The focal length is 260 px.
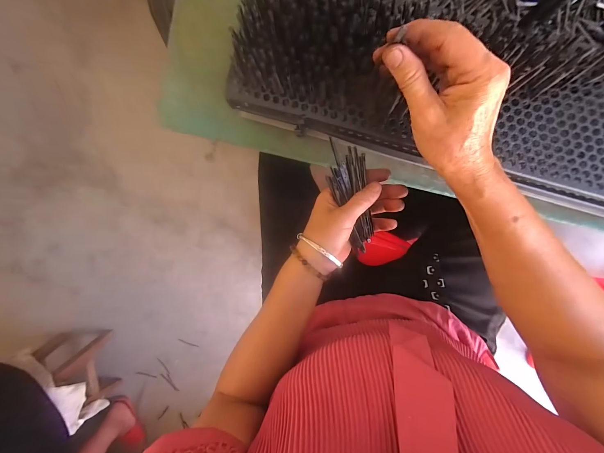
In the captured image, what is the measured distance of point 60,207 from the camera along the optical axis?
1.07 m

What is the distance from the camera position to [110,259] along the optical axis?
3.938 ft

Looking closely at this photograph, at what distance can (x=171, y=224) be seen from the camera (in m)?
1.14

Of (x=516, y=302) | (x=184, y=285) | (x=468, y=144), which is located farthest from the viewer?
(x=184, y=285)

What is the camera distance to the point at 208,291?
108.8cm

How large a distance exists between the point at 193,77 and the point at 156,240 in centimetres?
95.1

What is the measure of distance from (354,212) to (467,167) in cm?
10.9

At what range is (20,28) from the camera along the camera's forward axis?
104.1 cm

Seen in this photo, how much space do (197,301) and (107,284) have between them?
0.45 metres

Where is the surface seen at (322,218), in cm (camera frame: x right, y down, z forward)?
(2.3, -0.9, 28.7)

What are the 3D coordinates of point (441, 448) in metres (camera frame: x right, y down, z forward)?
(0.100, 0.159, 0.185)

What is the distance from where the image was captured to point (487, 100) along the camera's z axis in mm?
181

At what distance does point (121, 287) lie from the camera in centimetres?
121.0

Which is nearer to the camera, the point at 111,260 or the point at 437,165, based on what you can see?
the point at 437,165

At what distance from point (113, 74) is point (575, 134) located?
164.1 cm

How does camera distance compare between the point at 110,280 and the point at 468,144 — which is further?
the point at 110,280

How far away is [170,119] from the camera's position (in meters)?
0.40

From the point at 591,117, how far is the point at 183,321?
130.3 centimetres

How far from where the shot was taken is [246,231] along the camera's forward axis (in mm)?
1025

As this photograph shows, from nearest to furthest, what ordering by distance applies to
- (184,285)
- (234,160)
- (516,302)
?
(516,302) → (234,160) → (184,285)

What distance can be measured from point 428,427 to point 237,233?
0.89 metres

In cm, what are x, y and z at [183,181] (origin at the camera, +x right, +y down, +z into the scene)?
(-48.0, -18.4, 104.7)

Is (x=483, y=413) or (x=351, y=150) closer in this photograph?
(x=483, y=413)
